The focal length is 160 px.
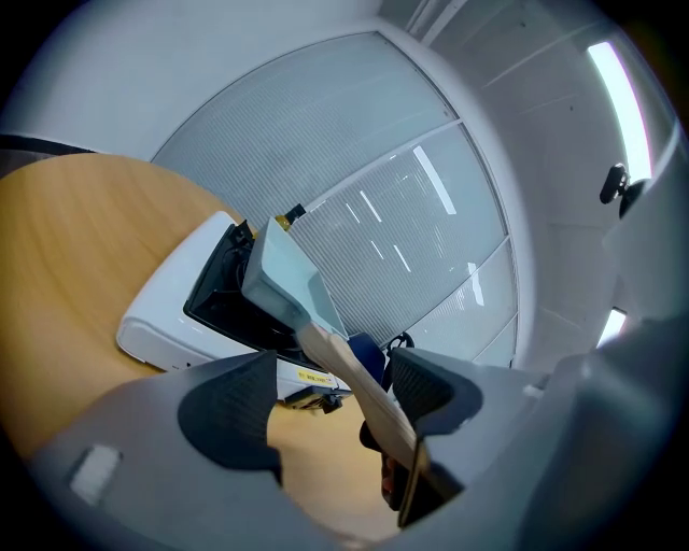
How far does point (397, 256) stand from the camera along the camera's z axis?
3.373ft

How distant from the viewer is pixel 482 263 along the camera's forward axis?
3.834 ft

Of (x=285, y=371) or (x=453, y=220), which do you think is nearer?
(x=285, y=371)

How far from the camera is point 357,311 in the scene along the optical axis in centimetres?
107.2

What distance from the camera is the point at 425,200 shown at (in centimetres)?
97.1

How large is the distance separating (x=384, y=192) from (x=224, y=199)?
96.7cm

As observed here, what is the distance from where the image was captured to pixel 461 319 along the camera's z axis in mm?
1260

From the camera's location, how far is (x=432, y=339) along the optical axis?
124.7 centimetres

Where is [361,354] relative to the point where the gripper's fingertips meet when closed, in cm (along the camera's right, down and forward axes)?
(9.6, 44.2, 82.6)

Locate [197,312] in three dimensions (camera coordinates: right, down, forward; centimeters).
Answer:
(-11.6, 3.0, 10.1)

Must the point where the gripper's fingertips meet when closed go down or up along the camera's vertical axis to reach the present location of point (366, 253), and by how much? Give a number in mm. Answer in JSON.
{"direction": "up", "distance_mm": 182}

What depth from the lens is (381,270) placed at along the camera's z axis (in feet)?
3.388

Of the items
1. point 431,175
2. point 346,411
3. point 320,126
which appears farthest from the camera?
point 431,175

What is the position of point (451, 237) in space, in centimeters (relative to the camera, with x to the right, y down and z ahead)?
(79.4, -27.4, 106.2)

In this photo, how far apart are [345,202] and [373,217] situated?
191mm

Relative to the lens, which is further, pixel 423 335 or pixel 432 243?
pixel 423 335

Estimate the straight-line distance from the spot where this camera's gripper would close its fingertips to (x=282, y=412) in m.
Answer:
0.191

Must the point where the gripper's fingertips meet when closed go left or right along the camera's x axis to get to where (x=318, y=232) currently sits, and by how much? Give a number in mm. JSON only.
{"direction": "left", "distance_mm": 160}

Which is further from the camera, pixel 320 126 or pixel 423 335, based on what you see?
pixel 423 335

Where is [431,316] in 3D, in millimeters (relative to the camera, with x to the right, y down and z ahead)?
(693, 342, 1185)

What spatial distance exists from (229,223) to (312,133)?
35.73 inches

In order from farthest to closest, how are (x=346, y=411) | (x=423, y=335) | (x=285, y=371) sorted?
(x=423, y=335), (x=346, y=411), (x=285, y=371)

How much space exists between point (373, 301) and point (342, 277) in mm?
272

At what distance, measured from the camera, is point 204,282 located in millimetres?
124

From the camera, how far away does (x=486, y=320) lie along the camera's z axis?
134.4 cm

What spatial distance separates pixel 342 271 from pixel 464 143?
4.665 ft

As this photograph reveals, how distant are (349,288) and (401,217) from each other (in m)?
0.563
